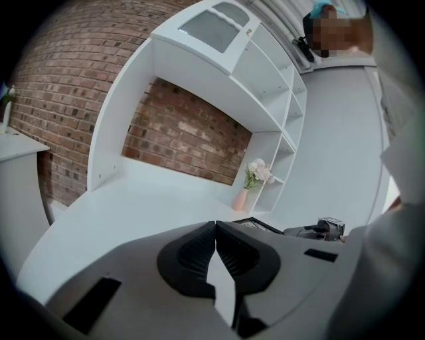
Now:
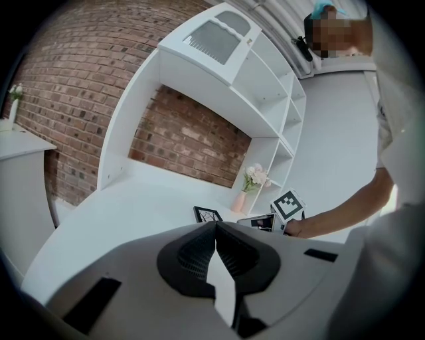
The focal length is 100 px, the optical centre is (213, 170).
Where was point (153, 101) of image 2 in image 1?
[147, 95]
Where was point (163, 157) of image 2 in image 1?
[159, 154]
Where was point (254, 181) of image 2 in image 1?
[257, 178]
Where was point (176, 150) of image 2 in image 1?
[172, 146]
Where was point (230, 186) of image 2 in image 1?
[231, 184]
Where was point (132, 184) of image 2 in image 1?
[126, 184]
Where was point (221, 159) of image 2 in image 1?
[221, 155]
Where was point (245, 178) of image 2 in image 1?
[247, 174]
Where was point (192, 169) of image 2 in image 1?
[190, 166]
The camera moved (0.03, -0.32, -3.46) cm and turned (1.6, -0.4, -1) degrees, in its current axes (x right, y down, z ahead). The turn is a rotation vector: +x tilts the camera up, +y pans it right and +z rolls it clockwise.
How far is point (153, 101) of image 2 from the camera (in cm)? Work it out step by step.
In image 1: (147, 95)
Lens distortion: too large to triangulate
Depth ≈ 44.3 cm
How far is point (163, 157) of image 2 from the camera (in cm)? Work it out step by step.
In image 1: (159, 154)
Lens distortion: small
Corrected for the turn = (159, 154) rotated by (-1.6, 0.4, 1) degrees = (160, 156)
Shift in x = 160 − 163 = -3 px, too small to triangulate
Depth ≈ 55.6 cm
